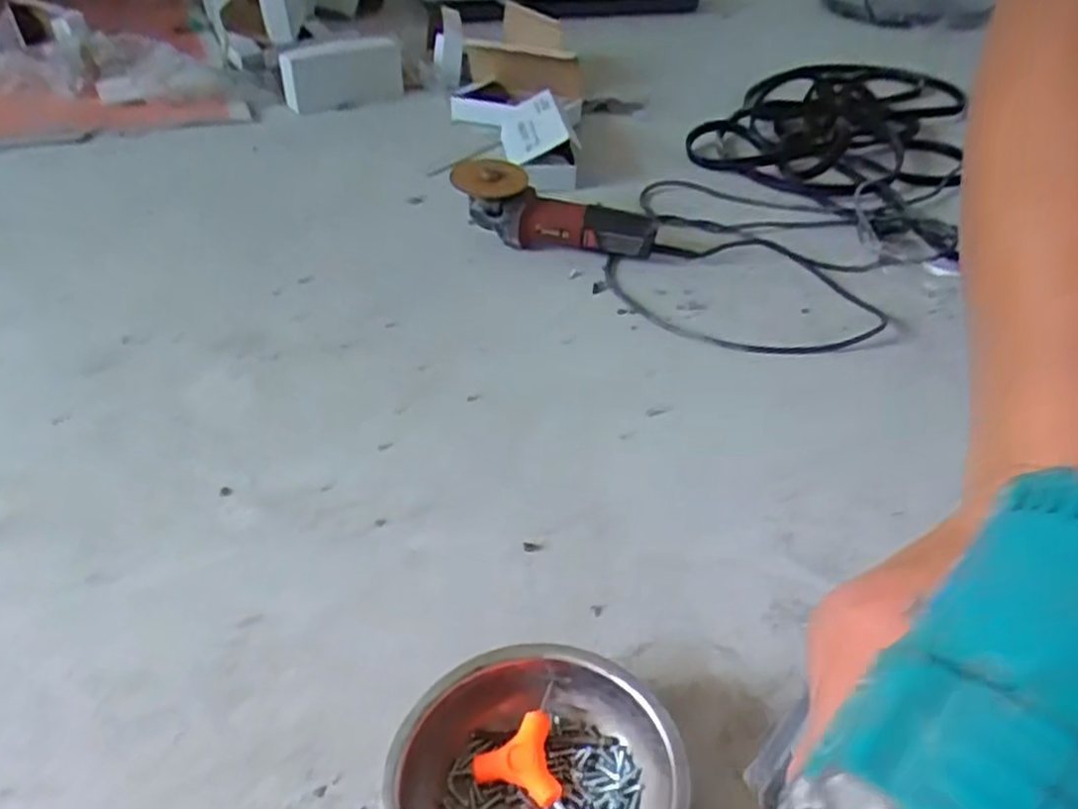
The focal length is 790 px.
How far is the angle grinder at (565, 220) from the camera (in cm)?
103.7
